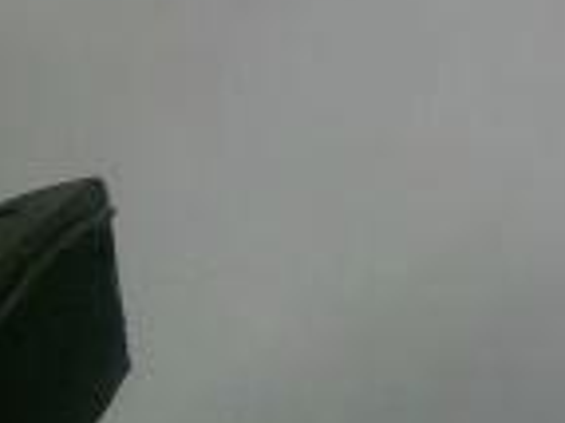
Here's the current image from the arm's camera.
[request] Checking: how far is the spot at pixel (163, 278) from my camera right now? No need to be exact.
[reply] 25 centimeters
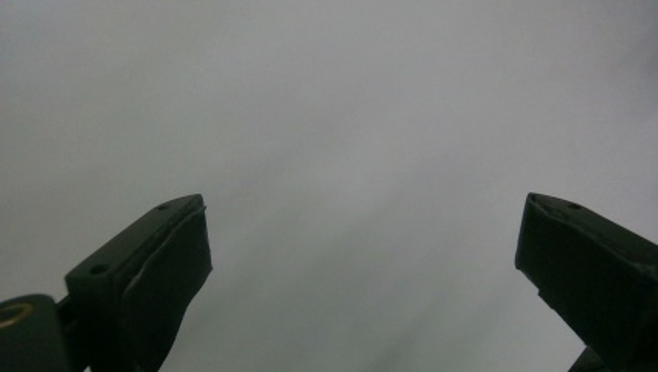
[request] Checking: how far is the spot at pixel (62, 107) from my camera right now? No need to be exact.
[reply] 15 centimeters
